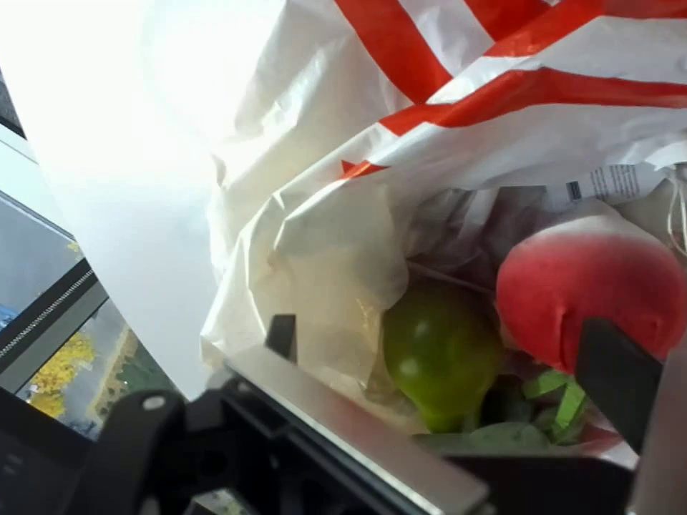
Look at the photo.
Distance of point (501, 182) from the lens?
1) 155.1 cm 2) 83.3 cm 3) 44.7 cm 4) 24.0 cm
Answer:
4)
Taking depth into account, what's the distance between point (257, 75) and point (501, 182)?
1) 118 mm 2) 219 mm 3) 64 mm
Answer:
1)
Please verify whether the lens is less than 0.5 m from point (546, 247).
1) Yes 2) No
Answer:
1)
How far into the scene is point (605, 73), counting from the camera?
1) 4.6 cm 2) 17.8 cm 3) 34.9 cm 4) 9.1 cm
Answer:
2)
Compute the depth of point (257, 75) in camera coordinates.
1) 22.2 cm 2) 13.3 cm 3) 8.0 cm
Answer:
1)
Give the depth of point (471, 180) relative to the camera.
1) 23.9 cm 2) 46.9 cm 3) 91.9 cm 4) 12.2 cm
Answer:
1)
